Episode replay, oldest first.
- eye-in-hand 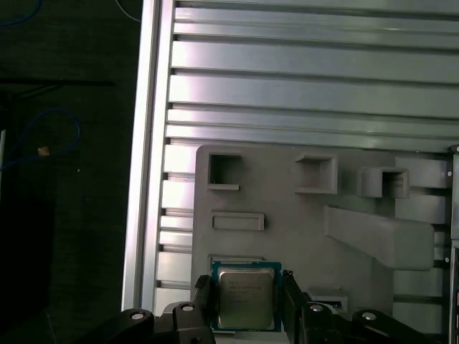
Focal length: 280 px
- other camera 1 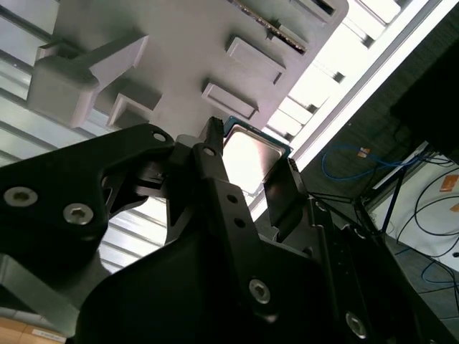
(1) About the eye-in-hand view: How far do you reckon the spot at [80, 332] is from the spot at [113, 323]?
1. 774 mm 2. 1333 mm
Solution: 2
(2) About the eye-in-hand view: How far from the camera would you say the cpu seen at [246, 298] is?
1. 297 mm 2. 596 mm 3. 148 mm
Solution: 3
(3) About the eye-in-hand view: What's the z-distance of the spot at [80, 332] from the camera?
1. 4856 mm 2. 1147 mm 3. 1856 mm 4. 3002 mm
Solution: 2
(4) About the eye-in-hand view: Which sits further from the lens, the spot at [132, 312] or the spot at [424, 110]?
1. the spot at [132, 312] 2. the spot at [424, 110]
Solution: 2
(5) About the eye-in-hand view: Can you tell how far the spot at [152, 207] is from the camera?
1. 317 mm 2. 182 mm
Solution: 1
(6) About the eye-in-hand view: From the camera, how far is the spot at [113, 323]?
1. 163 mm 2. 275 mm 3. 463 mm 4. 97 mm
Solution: 4
